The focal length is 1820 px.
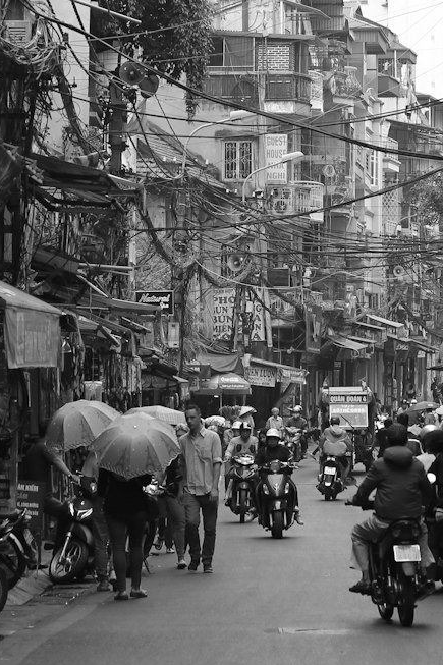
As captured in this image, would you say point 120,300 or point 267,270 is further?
point 267,270

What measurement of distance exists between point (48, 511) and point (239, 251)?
116 ft

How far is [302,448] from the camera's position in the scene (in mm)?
60407

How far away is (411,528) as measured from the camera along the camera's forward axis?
16.7m

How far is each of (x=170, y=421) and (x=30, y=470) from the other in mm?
2417

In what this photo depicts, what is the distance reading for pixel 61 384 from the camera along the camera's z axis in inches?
1188

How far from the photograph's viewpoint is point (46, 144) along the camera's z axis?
32.8 metres

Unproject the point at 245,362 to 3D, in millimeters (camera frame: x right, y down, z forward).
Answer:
(847, 1014, 63419)

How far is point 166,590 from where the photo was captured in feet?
67.3

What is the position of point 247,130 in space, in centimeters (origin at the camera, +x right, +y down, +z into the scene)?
(115, -871, 7838)

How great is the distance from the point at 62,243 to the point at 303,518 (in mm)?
7538

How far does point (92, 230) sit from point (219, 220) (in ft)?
46.8

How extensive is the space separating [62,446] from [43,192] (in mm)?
7728

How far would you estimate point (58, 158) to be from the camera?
1081 inches

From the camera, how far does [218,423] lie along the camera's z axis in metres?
27.2

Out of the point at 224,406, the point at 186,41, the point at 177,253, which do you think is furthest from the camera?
the point at 224,406

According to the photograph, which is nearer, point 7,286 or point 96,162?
point 7,286

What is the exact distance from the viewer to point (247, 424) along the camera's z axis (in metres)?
46.1

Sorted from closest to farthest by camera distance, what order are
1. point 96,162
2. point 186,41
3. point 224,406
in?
point 96,162 → point 186,41 → point 224,406

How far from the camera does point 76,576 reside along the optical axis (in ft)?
69.6

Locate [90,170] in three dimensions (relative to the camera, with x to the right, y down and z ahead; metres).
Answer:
(-1.86, -2.29, 25.65)

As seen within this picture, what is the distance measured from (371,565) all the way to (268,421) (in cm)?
2395

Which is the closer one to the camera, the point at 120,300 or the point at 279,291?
the point at 120,300
